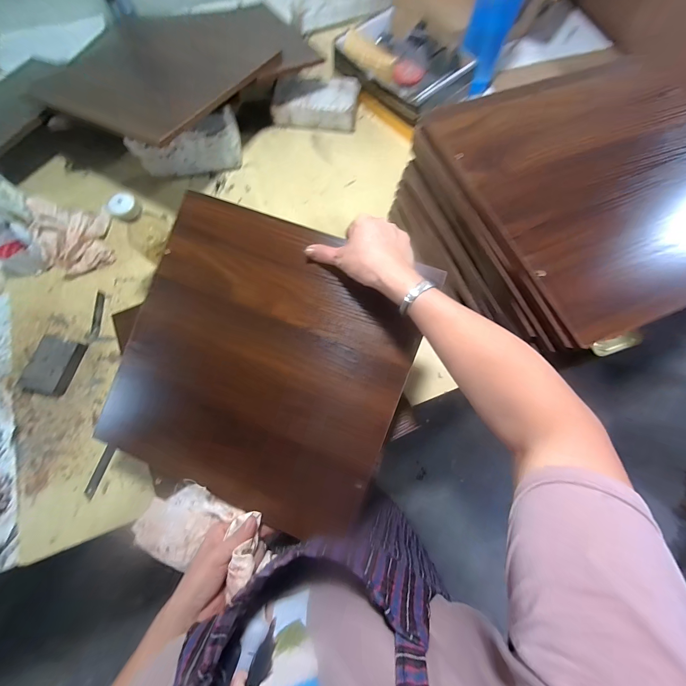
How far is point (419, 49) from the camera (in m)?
0.706
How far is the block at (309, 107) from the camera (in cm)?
74.0
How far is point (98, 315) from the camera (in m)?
0.593
